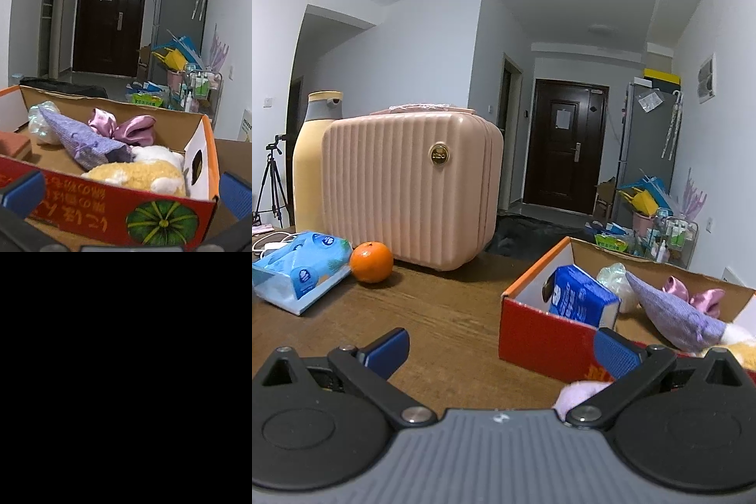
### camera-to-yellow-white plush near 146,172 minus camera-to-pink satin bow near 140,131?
Depth difference is -0.12 m.

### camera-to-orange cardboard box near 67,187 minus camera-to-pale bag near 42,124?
Depth difference is -0.16 m.

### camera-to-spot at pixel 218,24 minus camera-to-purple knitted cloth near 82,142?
Depth difference is 1.82 m.

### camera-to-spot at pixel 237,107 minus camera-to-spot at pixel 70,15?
Depth difference is -2.78 m.

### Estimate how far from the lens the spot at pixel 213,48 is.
It's about 2.24 m away.

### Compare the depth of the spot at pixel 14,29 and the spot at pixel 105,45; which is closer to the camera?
The nearer one is the spot at pixel 14,29.

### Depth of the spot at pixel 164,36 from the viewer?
It's 2.80 m away.

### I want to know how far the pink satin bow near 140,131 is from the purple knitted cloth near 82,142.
Roughly 0.11 m.

